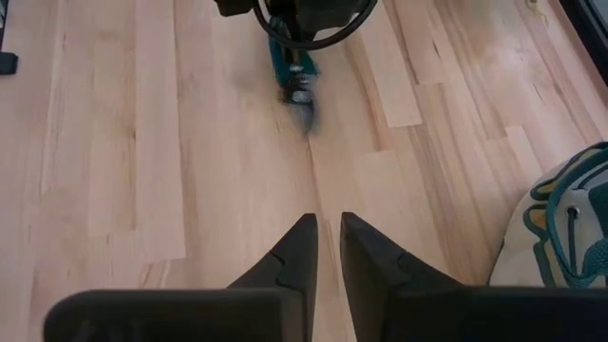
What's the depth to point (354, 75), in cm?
36.9 cm
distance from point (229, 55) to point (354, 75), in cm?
15.2 cm
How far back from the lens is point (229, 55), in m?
0.369 m
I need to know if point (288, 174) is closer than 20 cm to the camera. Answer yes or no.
no
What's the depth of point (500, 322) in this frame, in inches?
1.4 in
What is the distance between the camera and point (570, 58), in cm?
39.5 cm
